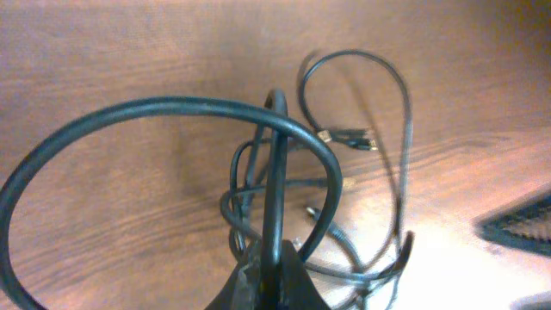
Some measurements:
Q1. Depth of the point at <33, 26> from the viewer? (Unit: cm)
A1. 28.3 cm.

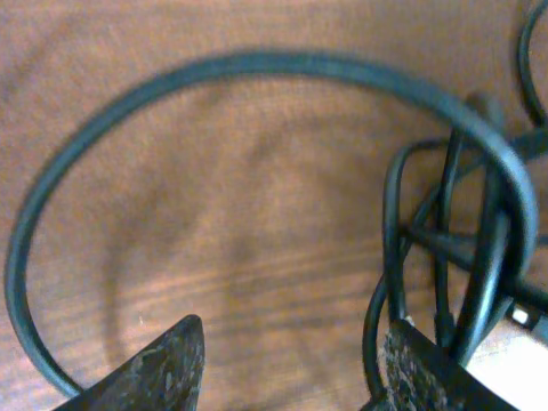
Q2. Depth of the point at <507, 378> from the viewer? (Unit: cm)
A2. 17.0 cm.

